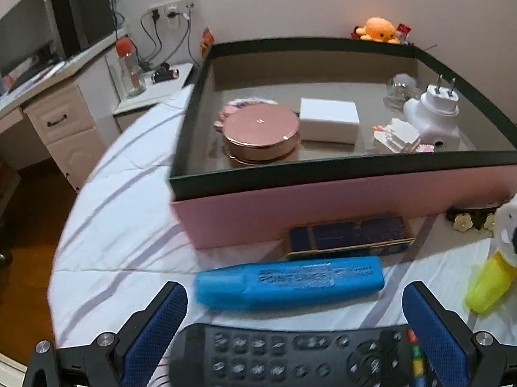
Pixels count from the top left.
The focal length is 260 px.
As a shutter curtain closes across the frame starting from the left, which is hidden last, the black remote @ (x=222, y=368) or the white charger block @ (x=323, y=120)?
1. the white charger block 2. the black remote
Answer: 1
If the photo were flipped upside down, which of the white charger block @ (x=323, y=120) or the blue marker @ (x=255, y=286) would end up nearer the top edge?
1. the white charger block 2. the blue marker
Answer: 2
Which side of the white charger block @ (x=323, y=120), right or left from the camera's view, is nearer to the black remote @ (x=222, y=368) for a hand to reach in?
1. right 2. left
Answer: 2
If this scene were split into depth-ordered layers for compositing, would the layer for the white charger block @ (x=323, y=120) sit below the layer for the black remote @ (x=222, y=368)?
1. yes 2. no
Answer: 1
